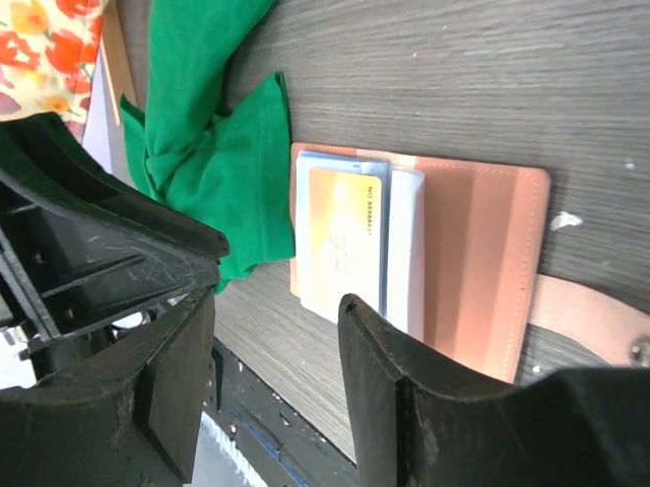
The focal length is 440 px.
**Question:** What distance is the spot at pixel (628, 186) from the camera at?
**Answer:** It's roughly 15.4 cm from the lens.

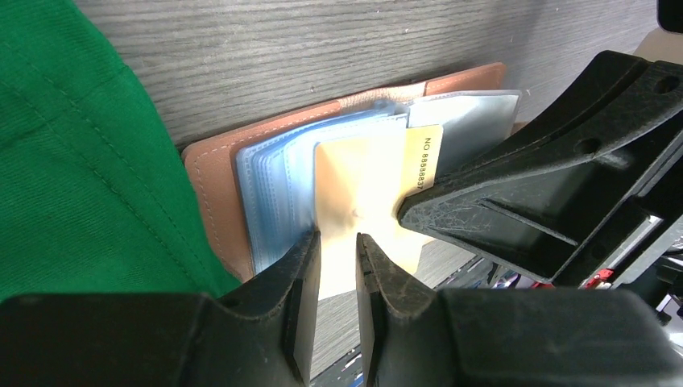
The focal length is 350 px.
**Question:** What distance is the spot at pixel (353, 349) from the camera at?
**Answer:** It's roughly 26.9 cm from the lens.

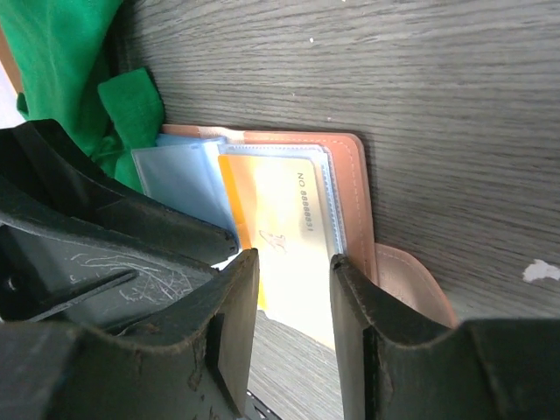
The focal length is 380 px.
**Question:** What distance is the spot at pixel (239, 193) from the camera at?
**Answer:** It's roughly 17.4 cm from the lens.

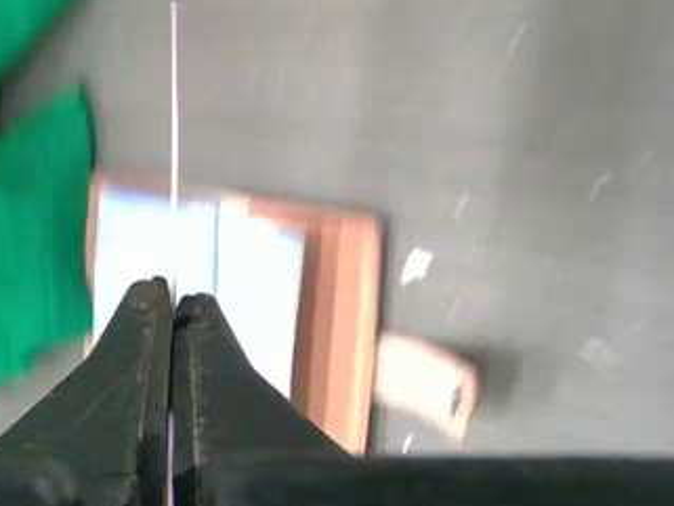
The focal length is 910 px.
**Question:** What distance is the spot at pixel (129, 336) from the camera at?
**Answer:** It's roughly 11.3 cm from the lens.

